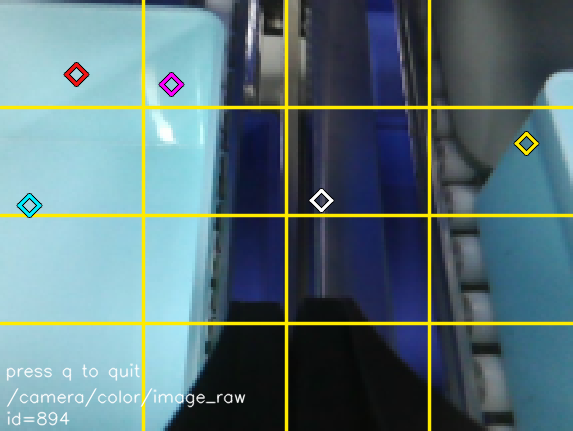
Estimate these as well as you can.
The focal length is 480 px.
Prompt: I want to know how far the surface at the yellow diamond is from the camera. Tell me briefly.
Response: Somewhere near 23.3 cm.

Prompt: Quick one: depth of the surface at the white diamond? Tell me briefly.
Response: Depth: 29.4 cm.

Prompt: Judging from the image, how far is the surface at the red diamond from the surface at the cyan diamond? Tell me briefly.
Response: Around 8.1 cm, point to point.

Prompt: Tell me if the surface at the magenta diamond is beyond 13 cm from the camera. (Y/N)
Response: Y

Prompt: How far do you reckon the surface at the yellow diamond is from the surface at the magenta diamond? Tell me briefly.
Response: Straight line: 18.1 cm.

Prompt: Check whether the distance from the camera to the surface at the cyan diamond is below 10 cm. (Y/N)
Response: N

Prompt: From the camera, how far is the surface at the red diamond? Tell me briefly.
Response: Maybe 24.5 cm.

